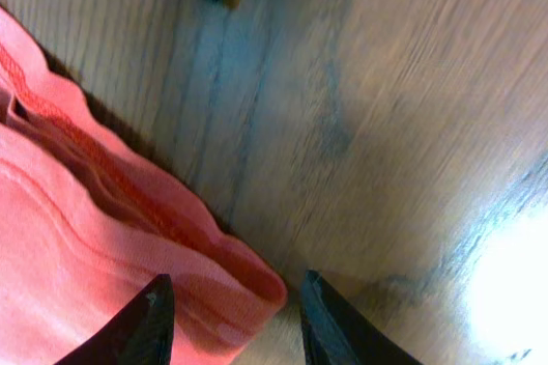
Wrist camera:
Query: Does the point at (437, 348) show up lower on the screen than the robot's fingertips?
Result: yes
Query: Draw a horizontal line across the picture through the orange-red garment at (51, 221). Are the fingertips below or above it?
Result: below
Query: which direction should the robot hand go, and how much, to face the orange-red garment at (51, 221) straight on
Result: 6.2 cm left, 1.1 cm up
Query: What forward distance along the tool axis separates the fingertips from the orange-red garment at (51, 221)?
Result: around 2.3 cm
